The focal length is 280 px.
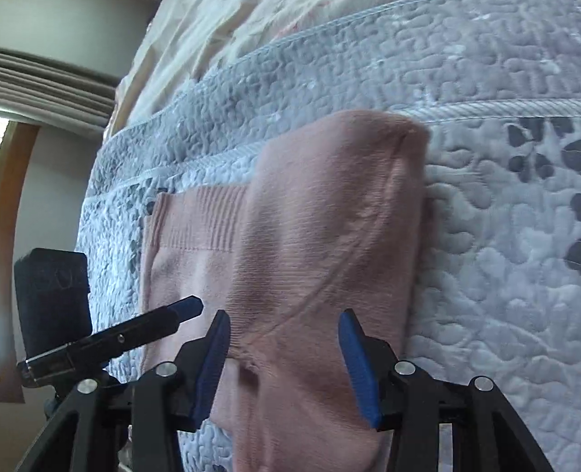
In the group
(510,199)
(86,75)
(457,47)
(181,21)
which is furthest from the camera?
(86,75)

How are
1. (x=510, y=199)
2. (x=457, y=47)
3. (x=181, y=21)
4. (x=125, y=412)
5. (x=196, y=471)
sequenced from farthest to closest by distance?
1. (x=181, y=21)
2. (x=196, y=471)
3. (x=457, y=47)
4. (x=510, y=199)
5. (x=125, y=412)

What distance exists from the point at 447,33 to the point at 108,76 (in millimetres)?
1456

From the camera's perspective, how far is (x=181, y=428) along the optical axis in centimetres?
6.0

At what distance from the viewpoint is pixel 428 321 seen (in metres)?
0.18

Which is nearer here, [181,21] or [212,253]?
[212,253]

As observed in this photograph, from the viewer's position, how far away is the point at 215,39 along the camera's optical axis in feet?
1.29

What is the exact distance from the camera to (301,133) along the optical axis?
0.18 meters

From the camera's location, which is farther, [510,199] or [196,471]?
[196,471]

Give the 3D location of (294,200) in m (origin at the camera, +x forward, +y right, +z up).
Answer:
(0.174, 0.003, 0.022)

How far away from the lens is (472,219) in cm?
16.9

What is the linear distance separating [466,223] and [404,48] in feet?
0.60

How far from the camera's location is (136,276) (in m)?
0.42

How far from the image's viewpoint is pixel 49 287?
160mm

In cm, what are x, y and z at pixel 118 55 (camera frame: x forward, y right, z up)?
(101.8, -88.5, 95.7)

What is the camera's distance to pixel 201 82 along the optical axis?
393mm

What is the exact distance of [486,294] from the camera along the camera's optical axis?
0.15 meters

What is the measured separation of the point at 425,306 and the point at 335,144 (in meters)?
0.13

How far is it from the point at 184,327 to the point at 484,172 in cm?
34.9

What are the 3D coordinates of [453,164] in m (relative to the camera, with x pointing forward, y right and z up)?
(0.183, 0.126, 0.056)

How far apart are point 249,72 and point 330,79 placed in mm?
123

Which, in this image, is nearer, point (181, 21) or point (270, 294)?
point (270, 294)

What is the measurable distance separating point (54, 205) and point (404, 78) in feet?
4.73
